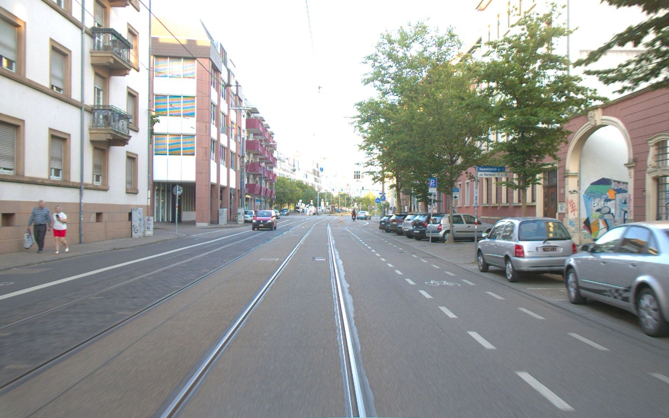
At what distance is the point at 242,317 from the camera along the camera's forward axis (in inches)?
321

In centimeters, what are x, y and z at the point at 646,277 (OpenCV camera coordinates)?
(414, 87, 753)

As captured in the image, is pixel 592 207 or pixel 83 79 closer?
pixel 83 79

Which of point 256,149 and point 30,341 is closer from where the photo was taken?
point 30,341

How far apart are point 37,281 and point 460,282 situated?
9.34 metres

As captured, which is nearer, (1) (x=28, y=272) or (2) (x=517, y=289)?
(2) (x=517, y=289)

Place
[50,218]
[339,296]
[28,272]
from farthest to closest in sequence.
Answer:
[50,218]
[28,272]
[339,296]

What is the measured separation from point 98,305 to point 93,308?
144 mm

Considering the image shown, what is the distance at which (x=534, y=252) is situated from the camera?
41.8 feet

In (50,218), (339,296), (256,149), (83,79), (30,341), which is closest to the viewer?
(30,341)

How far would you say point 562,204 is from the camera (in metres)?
26.3

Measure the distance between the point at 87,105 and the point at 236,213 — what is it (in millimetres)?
44515

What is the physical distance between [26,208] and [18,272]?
5.84 m

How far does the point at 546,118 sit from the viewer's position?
15479 mm

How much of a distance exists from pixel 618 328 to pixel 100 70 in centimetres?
2442

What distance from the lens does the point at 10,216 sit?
19.1 metres

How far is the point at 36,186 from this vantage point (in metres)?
20.4

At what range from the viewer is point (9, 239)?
18.7 meters

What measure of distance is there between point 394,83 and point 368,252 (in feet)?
55.5

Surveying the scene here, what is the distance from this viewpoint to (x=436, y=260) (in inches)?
739

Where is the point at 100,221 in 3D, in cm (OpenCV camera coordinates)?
(-1085, 54, 2665)

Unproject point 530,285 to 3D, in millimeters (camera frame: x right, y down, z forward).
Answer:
(4211, 1577, 12255)

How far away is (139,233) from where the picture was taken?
30.5 meters
